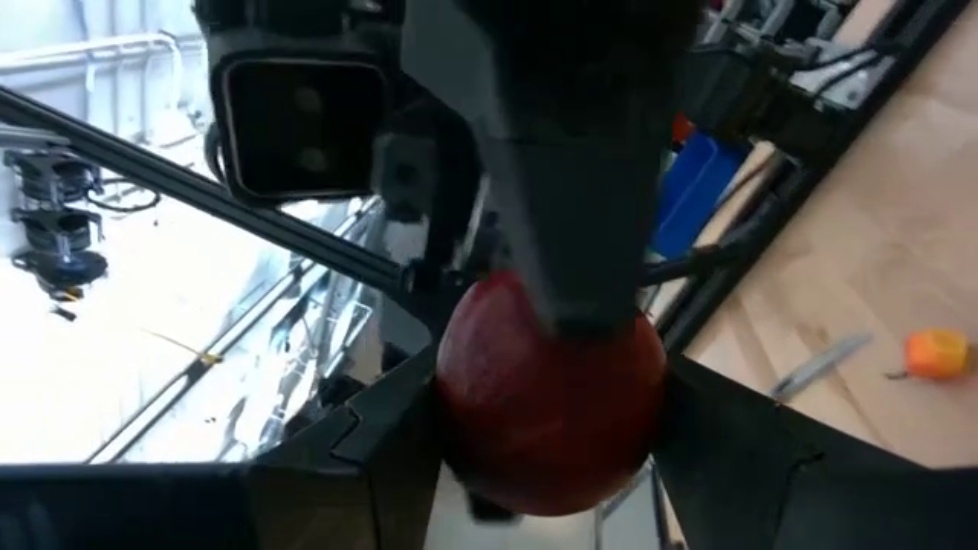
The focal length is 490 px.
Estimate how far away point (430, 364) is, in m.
0.092
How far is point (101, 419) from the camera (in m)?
2.975
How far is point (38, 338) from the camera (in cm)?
243.7
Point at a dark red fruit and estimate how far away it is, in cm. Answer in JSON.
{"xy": [552, 399], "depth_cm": 7.7}
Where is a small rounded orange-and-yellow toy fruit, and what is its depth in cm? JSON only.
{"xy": [935, 346], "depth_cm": 28.1}
